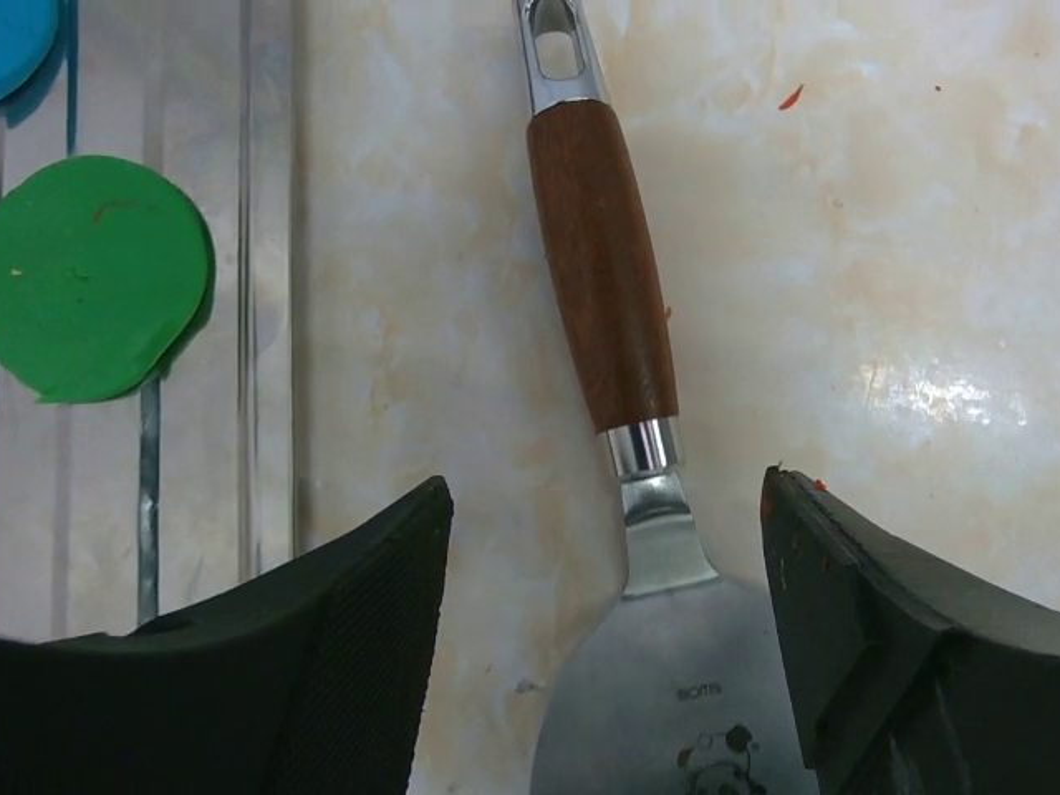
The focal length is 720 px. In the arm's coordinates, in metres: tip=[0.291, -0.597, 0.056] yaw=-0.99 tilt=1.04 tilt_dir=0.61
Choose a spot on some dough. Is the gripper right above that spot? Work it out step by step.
Dough: at (90, 257)
Going straight down, the gripper lands at: (620, 493)
Offset right in the image ≈ -0.138 m
Offset up in the image ≈ 0.059 m
Image right, in the arm's axes = (cos(yaw), sin(yaw)) = (cos(-0.99), sin(-0.99)) = (0.549, -0.836)
Image up, in the arm's axes = (-sin(yaw), cos(yaw)) = (0.836, 0.549)
Move = offset right × image right + offset up × image up = -0.138 × (0.549, -0.836) + 0.059 × (0.836, 0.549) = (-0.026, 0.148) m
New position = tip + move = (0.291, -0.597) + (-0.026, 0.148) = (0.265, -0.449) m
Length of the move = √((-0.026)² + 0.148²) = 0.150 m
Lined up (within 0.02 m)? 0.150 ≥ 0.02, so no
